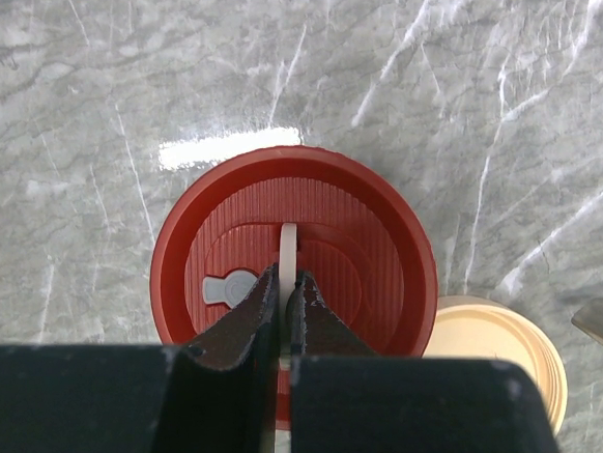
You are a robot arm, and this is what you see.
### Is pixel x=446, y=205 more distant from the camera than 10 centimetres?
yes

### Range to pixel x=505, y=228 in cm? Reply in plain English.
The depth of pixel x=505, y=228 is 23.1 centimetres.

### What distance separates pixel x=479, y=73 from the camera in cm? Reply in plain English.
From the look of it, pixel x=479, y=73 is 21.9 centimetres from the camera.

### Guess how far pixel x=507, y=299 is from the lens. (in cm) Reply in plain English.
The distance between the lens and pixel x=507, y=299 is 23.7 centimetres.

